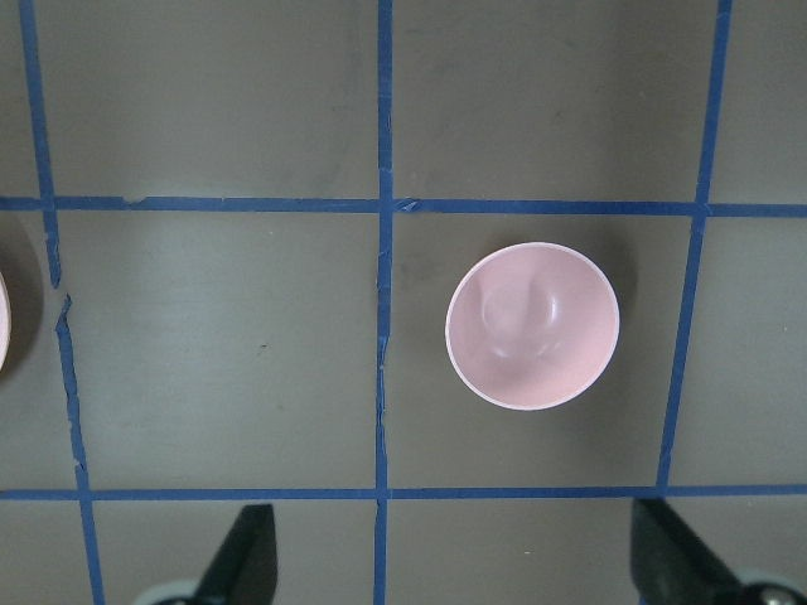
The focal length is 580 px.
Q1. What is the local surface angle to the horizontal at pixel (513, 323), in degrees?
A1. 2°

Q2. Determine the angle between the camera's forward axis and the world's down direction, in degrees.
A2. 15°

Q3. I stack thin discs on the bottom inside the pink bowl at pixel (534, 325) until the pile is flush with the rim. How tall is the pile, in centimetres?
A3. 5.0 cm

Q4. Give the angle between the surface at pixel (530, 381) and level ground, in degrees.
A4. 65°

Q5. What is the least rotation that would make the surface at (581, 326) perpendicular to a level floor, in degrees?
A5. 29°

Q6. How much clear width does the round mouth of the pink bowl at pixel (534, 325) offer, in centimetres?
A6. 11.4 cm

